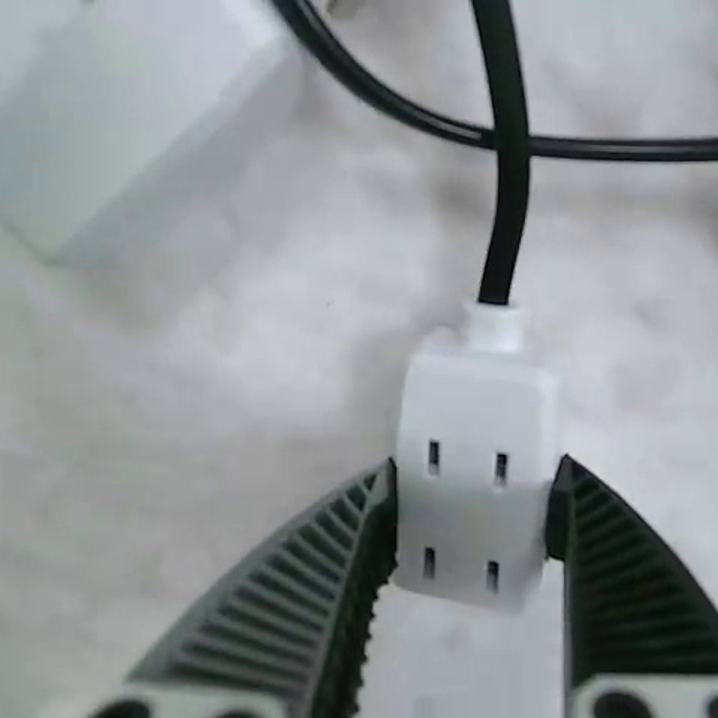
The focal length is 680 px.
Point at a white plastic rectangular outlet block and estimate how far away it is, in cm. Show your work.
Position in the image: (477, 403)
Endpoints: (458, 601), (496, 307)
Size in the image = √((496 − 458)² + (601 − 307)²) = 296 px
Physical size ≈ 5.1 cm
Depth = focal length × physical size / size in the image = 680 × 5.1 / 296 = 11.7 cm
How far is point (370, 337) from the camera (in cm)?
11.9
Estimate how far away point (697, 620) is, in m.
0.087
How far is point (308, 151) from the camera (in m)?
0.105
